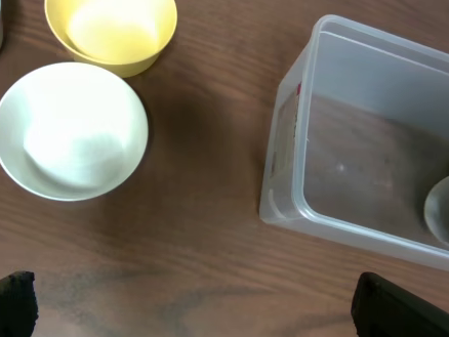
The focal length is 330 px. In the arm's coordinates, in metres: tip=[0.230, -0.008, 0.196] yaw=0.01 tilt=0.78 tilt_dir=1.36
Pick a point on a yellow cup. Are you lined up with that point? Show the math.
Yellow cup: pixel (111, 23)
Spot straight below the gripper: (136, 279)
Offset right in the picture ~ -0.041 m
Offset up in the picture ~ 0.258 m
Picture right, in the arm's axes = (cos(yaw), sin(yaw)) = (cos(0.01), sin(0.01)) = (1.000, 0.010)
Picture up, in the arm's axes = (-sin(yaw), cos(yaw)) = (-0.010, 1.000)
Move = offset right * picture right + offset up * picture up = -0.041 * (1.000, 0.010) + 0.258 * (-0.010, 1.000) = (-0.044, 0.258) m
Target = tip + move = (0.230, -0.008) + (-0.044, 0.258) = (0.186, 0.250) m
Distance to move = sqrt((-0.044)**2 + 0.258**2) = 0.262 m
Lined up (within 0.02 m)? 0.262 >= 0.02, so no
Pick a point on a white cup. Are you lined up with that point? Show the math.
White cup: pixel (70, 127)
Spot straight below the gripper: (136, 279)
Offset right in the picture ~ -0.069 m
Offset up in the picture ~ 0.134 m
Picture right, in the arm's axes = (cos(yaw), sin(yaw)) = (cos(0.01), sin(0.01)) = (1.000, 0.010)
Picture up, in the arm's axes = (-sin(yaw), cos(yaw)) = (-0.010, 1.000)
Move = offset right * picture right + offset up * picture up = -0.069 * (1.000, 0.010) + 0.134 * (-0.010, 1.000) = (-0.070, 0.133) m
Target = tip + move = (0.230, -0.008) + (-0.070, 0.133) = (0.160, 0.125) m
Distance to move = sqrt((-0.070)**2 + 0.133**2) = 0.150 m
Lined up (within 0.02 m)? 0.150 >= 0.02, so no
